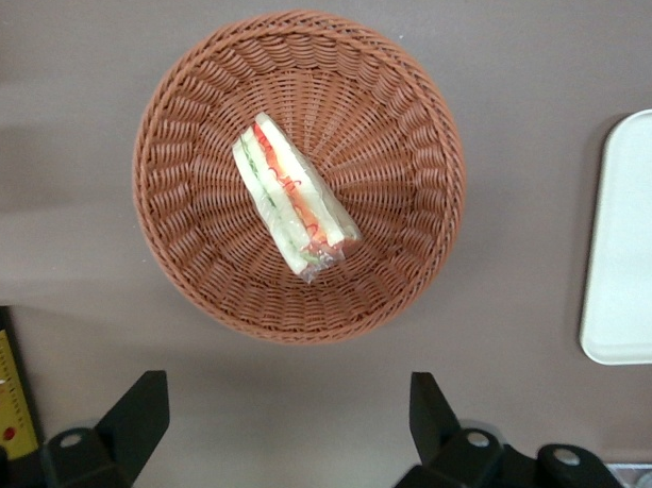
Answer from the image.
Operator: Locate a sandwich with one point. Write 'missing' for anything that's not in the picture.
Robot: (291, 196)
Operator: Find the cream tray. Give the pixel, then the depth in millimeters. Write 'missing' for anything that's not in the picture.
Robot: (627, 252), 421 mm
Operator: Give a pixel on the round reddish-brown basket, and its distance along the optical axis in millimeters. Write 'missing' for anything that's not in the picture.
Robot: (182, 113), 364 mm
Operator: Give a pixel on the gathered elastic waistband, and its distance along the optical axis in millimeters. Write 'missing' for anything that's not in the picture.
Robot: missing
